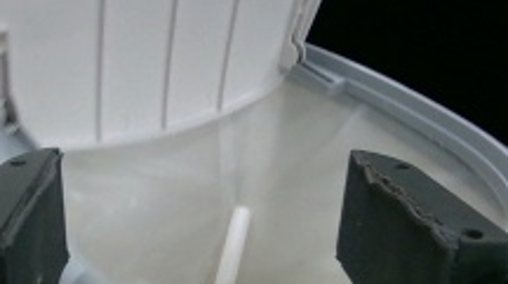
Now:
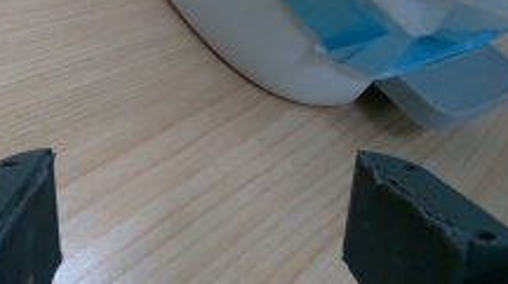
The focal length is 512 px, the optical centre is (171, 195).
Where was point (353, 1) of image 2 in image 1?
out of view
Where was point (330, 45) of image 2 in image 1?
out of view
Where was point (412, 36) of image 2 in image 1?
out of view
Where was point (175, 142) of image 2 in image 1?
out of view
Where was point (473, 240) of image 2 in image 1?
on the gripper
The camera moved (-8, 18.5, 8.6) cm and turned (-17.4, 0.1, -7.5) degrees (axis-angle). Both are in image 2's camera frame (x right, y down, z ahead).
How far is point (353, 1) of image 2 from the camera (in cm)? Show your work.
Match in image 1: out of view, so can't triangulate
Depth ~ 16.9 cm
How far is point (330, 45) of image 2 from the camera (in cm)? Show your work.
Match in image 1: out of view, so can't triangulate
Depth ~ 19.0 cm
